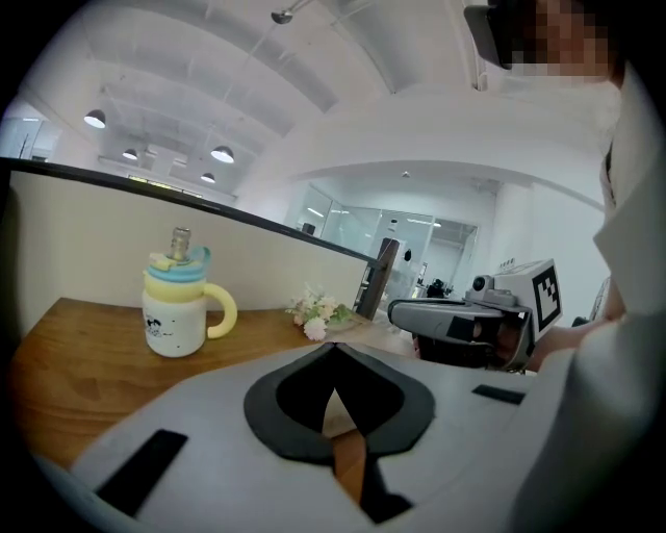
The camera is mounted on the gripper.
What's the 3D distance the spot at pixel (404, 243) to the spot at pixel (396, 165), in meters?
1.919

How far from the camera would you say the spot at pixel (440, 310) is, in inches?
3.8

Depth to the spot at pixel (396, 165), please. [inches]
61.5

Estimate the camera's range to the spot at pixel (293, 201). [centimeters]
312.1

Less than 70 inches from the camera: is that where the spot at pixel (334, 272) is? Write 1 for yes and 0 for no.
1

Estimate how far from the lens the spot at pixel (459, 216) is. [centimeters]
251.4

